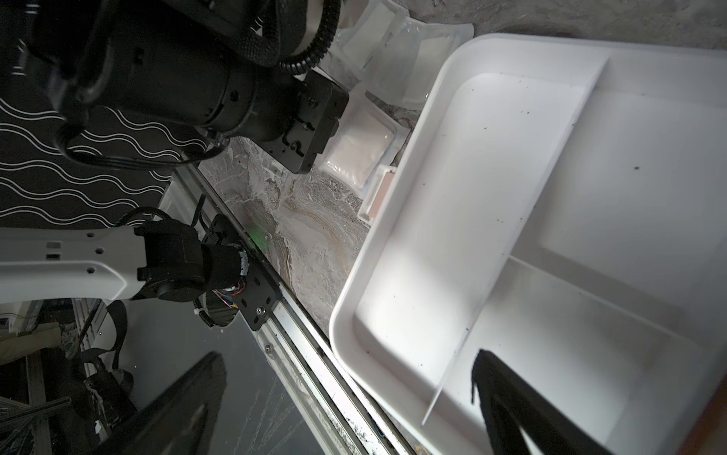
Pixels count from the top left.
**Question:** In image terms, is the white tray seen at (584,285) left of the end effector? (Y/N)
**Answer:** N

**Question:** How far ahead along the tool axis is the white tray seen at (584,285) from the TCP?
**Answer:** 4.7 cm.

